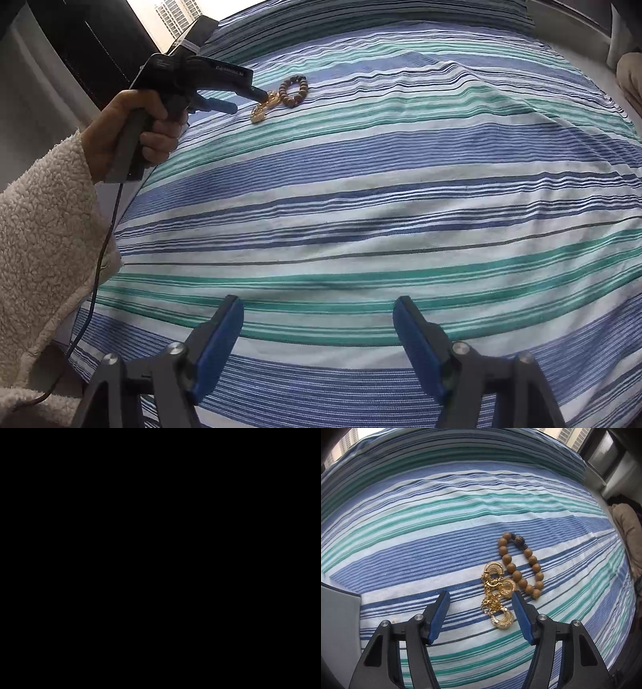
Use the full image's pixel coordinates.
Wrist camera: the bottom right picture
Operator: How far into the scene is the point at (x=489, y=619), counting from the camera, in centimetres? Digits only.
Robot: 12.2
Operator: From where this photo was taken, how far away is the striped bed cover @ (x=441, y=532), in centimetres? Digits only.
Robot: 14.9
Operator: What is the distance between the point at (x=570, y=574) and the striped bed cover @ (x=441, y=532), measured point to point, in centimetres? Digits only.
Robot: 20.2
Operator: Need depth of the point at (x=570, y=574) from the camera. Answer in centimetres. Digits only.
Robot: 16.0
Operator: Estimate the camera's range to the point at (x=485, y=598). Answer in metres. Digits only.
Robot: 0.128
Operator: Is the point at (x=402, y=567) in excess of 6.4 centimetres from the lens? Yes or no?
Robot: Yes
